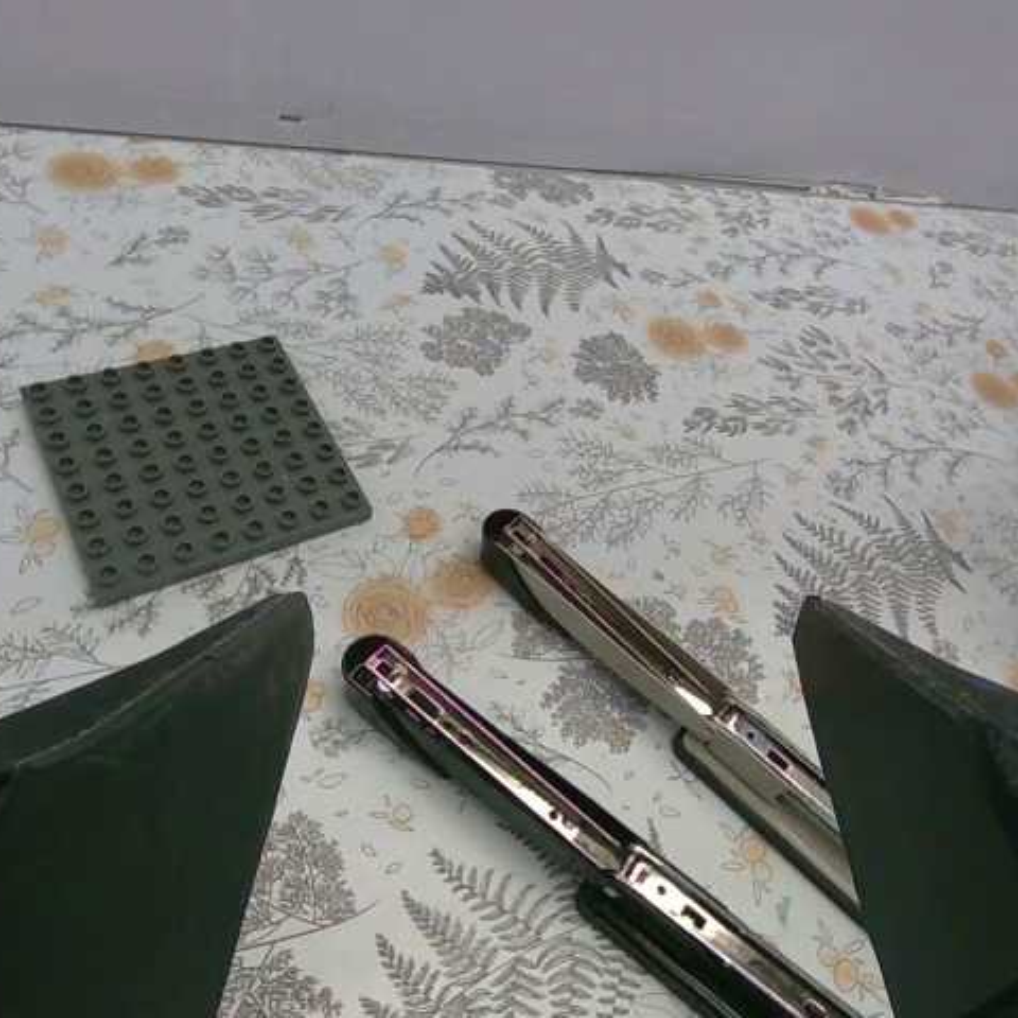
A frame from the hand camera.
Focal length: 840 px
### the dark grey studded plastic brick broader than 0.29 metres
Reply YES or NO.
NO.

